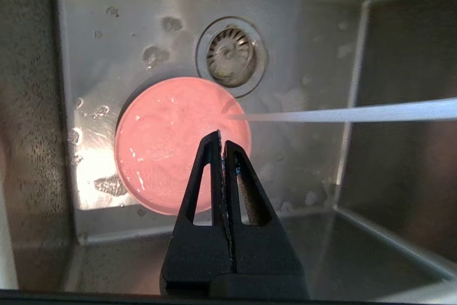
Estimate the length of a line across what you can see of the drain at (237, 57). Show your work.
Real size ~ 11.2 cm
Endpoints: (201, 36), (263, 72)
Size in the image = sqrt((263 - 201)**2 + (72 - 36)**2) = 72 px
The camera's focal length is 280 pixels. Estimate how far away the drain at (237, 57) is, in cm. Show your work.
Depth = focal length * real size / size in the image = 280 * 11.2 / 72 = 43.6 cm
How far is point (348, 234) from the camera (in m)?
0.46
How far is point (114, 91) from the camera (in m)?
0.37
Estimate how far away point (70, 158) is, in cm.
36.0
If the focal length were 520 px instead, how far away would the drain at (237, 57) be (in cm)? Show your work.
Depth = focal length * real size / size in the image = 520 * 11.2 / 72 = 80.9 cm
